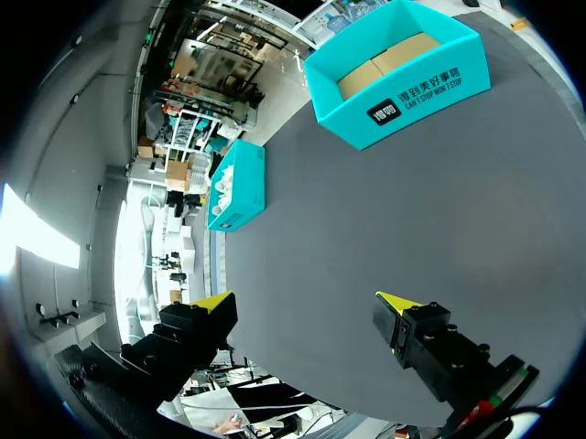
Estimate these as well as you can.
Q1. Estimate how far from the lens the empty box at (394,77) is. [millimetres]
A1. Approximately 214 millimetres.

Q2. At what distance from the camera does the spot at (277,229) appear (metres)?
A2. Around 0.636 metres.

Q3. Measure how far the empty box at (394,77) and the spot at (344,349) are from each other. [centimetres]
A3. About 55.7 centimetres.

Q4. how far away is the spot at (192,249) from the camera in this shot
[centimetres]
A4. 190.3 centimetres.

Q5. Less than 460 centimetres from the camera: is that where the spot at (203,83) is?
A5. Yes

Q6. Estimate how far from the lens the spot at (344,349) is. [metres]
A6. Its depth is about 0.378 metres.

